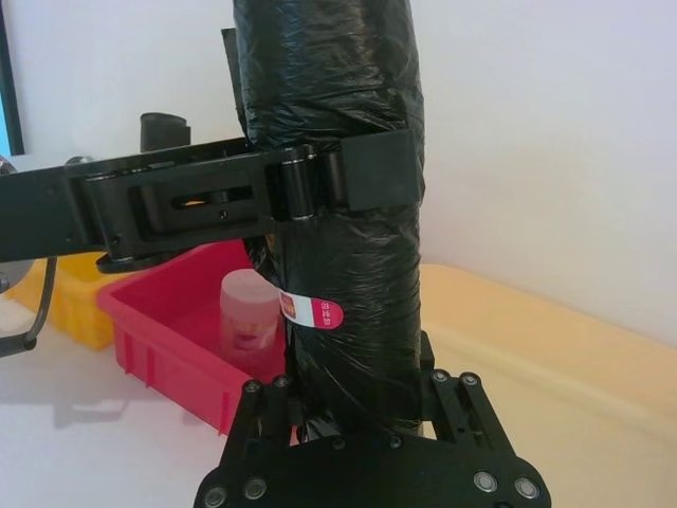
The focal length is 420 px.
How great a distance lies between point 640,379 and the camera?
40.7 centimetres

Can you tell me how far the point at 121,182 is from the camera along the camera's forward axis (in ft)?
0.31

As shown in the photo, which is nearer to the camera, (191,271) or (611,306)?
(191,271)

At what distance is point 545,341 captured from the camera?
1.418 feet

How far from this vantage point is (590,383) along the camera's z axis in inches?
16.79

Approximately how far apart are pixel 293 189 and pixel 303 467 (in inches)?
2.75

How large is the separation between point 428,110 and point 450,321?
0.23 m

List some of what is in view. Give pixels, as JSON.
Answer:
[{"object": "clear bottle", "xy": [250, 319]}]

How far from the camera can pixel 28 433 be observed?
0.28 m

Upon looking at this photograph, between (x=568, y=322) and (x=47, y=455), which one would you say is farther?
(x=568, y=322)

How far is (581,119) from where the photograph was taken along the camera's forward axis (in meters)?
0.39

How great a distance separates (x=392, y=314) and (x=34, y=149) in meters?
0.96

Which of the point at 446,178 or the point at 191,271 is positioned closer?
the point at 191,271

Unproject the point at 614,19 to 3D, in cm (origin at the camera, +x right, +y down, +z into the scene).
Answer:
(23.3, -19.8, 35.0)

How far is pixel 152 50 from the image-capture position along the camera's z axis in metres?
0.59

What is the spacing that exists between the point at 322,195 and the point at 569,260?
410mm

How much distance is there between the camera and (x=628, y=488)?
0.34 m

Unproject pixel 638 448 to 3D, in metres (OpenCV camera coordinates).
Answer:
(0.272, 0.177, 0.375)
